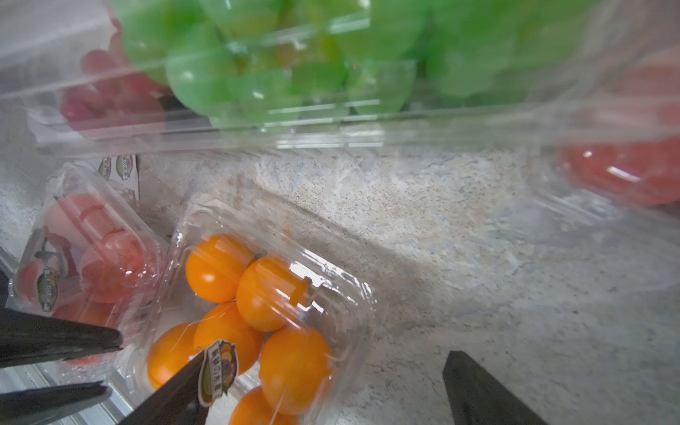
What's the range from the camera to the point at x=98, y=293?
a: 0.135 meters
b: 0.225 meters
a
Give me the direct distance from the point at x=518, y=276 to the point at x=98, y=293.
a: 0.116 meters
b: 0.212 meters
b
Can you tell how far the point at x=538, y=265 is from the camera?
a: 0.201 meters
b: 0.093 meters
b
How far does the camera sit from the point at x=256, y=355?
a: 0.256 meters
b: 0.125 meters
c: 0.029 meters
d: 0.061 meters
b
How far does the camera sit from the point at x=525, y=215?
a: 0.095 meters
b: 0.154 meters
a
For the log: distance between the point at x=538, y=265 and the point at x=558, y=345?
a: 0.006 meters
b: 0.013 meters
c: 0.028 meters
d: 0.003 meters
c
